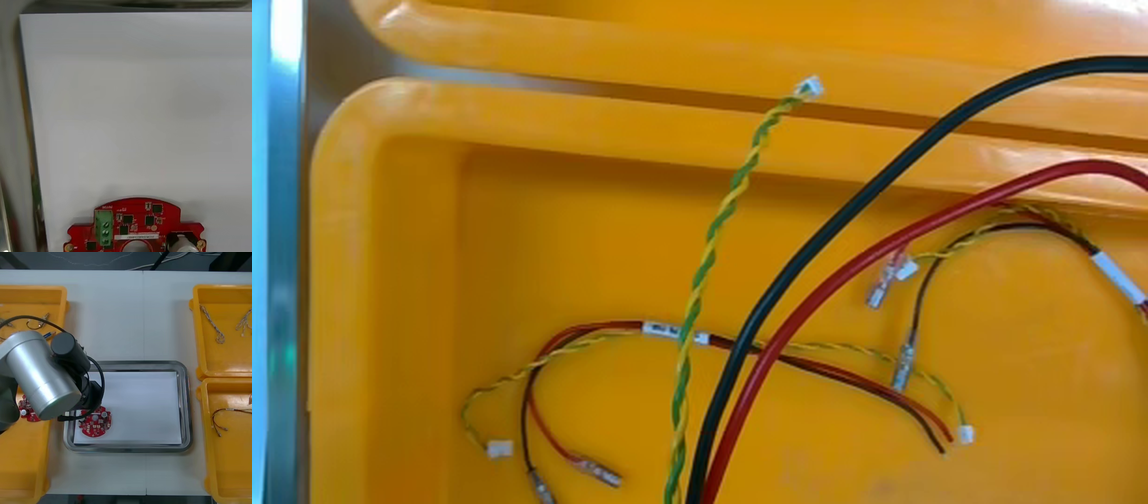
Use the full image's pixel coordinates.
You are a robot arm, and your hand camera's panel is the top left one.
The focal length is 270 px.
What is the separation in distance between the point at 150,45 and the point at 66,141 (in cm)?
6.7

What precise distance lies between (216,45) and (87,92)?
0.071m

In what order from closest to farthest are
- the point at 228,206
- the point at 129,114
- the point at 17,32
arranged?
the point at 17,32, the point at 129,114, the point at 228,206

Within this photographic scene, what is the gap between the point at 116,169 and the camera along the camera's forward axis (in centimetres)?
15.5

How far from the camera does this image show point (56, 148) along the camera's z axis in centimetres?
14.6

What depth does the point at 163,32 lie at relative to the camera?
139mm

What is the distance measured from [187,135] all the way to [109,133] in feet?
0.148

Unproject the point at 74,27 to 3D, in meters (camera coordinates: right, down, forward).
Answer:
(-0.025, -0.048, 0.131)

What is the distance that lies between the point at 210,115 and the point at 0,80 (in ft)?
0.366

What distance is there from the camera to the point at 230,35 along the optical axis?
0.145 metres

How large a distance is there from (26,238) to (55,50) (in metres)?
0.103

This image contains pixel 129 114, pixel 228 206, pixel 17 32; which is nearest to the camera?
pixel 17 32

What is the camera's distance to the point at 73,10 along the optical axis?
0.421 feet

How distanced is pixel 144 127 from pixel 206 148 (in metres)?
0.040

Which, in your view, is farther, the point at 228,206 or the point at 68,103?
the point at 228,206

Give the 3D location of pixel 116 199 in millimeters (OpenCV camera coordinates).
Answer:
(-6, 45, 160)

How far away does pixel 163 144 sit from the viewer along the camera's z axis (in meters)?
0.155

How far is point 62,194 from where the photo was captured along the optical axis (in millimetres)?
153

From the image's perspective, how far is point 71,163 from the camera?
0.149 m

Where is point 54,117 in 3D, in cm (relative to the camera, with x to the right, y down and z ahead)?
(-3.8, -0.4, 14.1)

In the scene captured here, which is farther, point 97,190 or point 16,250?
point 97,190

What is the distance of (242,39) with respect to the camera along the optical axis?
0.146 m
